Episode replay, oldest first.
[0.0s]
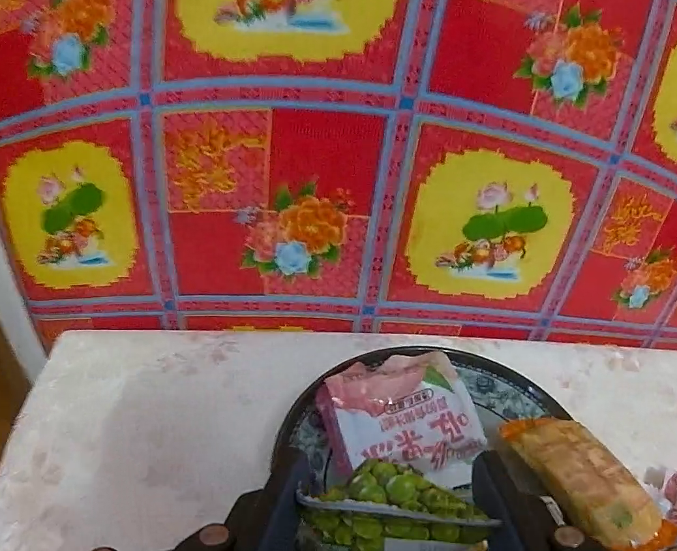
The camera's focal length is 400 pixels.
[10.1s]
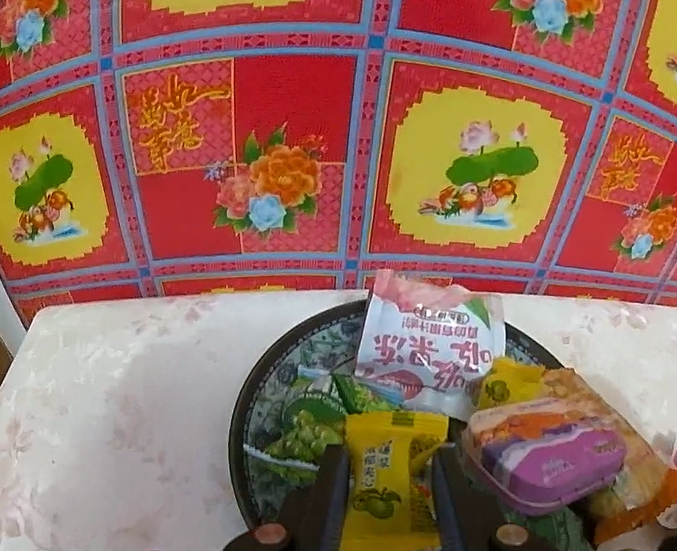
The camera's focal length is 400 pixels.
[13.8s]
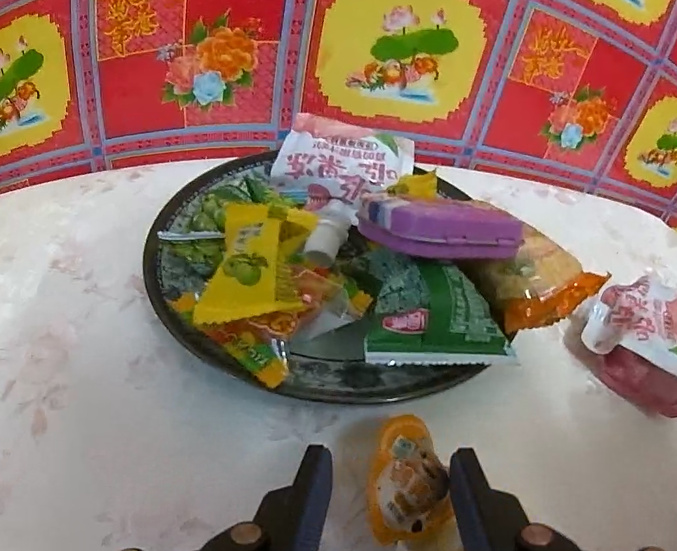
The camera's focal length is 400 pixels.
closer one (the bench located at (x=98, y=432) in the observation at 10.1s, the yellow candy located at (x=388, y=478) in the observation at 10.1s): the yellow candy
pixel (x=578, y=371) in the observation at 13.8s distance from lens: 16.2 cm
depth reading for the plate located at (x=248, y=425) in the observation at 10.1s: 15.9 cm
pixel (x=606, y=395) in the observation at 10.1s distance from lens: 19.5 cm
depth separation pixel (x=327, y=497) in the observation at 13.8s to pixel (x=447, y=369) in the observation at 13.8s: 3.0 cm
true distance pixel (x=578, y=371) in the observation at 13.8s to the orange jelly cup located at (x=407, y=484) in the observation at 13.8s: 11.6 cm
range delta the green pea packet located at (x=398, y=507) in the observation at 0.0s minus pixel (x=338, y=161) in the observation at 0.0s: -14.0 cm
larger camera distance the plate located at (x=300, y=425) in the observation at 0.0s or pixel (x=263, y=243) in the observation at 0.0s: pixel (x=263, y=243) in the observation at 0.0s
